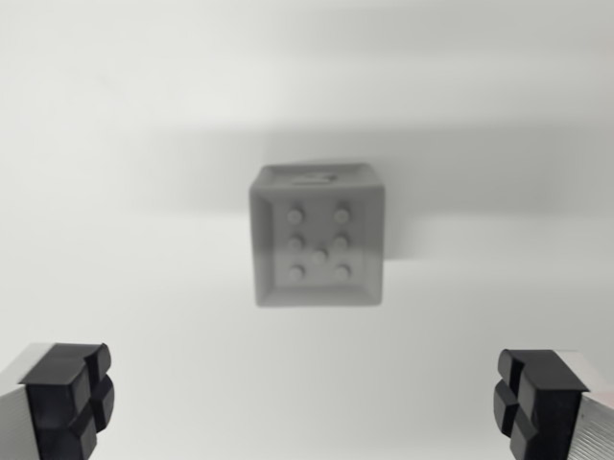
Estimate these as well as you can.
Tell me how far into the scene the point at [135, 265] sits, measured from the camera. [cm] Leave out the unit.
Answer: 26.1
Estimate depth: the point at [561, 165]. [cm] Leave out the unit.
Answer: 24.2
Can you tell if the point at [115, 172] is more than 10 centimeters away from the camera? Write 1 for yes and 0 for no.
Answer: 1
The point at [120, 385]: how much farther than the point at [399, 49], in cm? Leave out the unit.
Answer: 5.4
Give the depth of the point at [411, 61] relative to the camera. [cm] Leave out the unit.
Answer: 22.9
Does the point at [191, 111] fall at a range of less than 46 centimeters from the camera? Write 1 for yes and 0 for no.
Answer: 1
